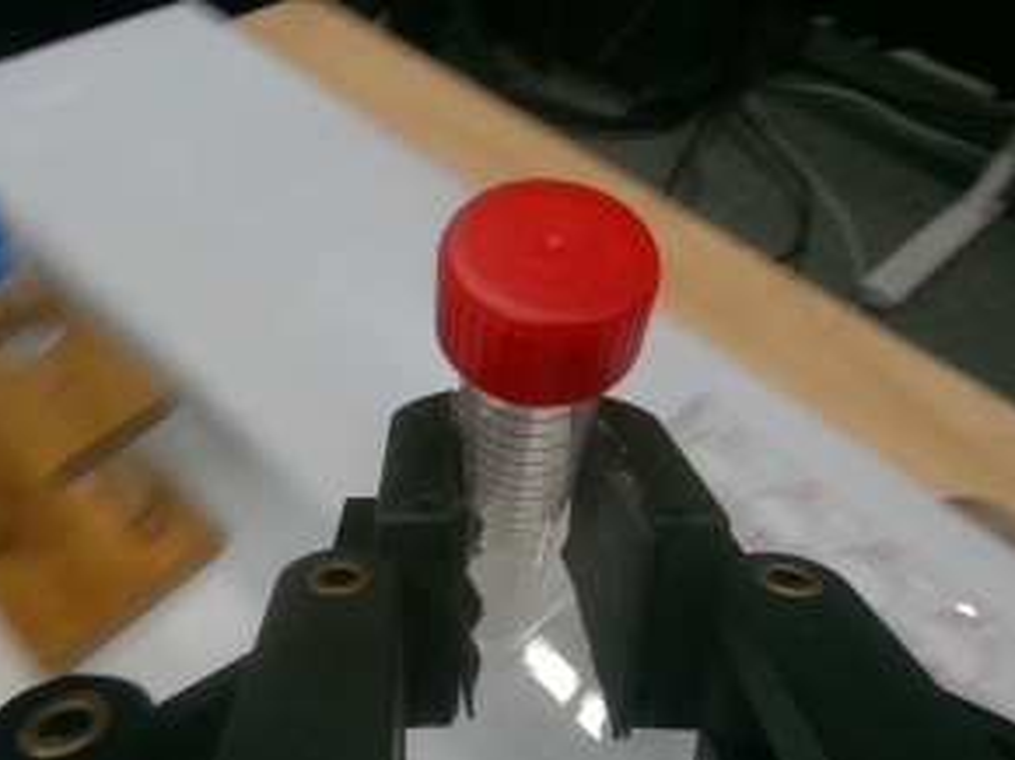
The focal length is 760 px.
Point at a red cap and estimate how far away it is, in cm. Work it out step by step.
Pixel: (551, 264)
Edges: (549, 183), (549, 404)
Apparent size = 404 - 183 = 221 px
Actual size ≈ 1.8 cm
Distance from the camera = focal length * actual size / apparent size = 760 * 1.8 / 221 = 6.2 cm
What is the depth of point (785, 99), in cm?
167.6
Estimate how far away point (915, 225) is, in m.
1.420
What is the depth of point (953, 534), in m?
0.286
